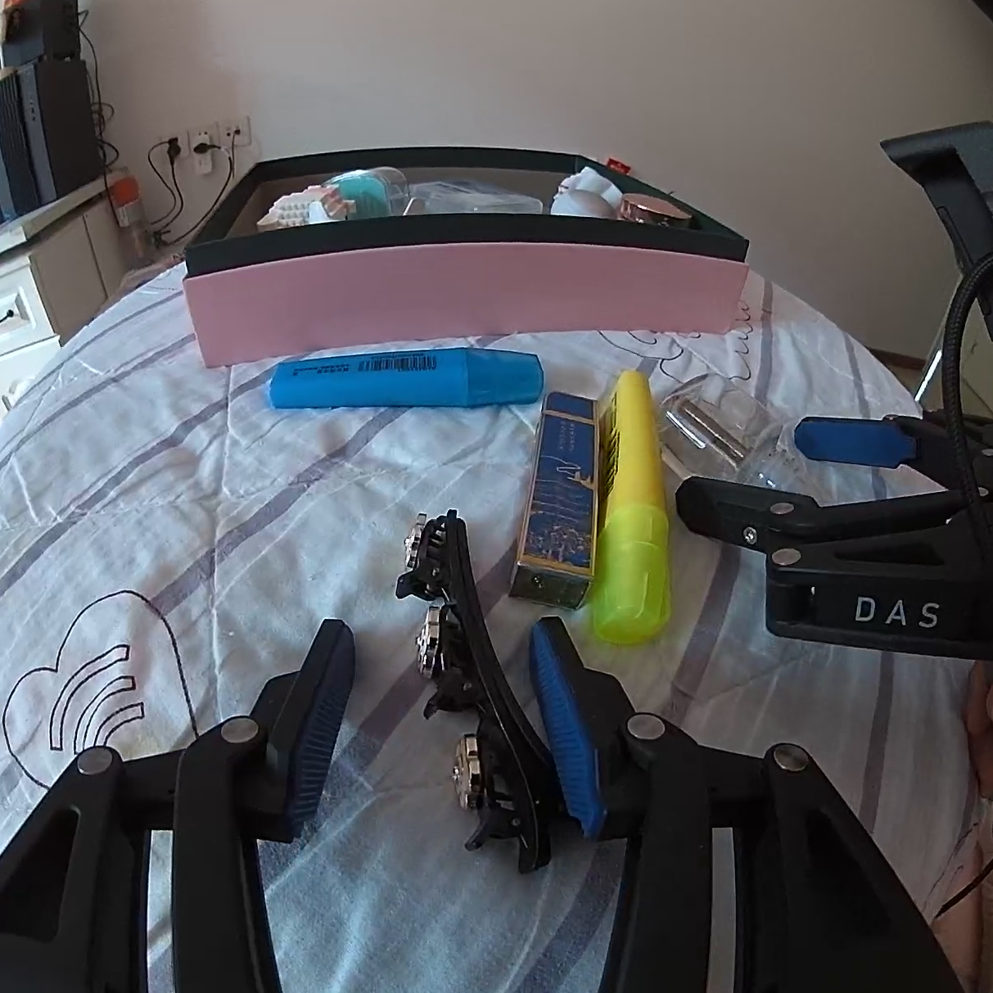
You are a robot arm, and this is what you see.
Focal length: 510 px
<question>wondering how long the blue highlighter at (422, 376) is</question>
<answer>Best guess, 10cm.</answer>
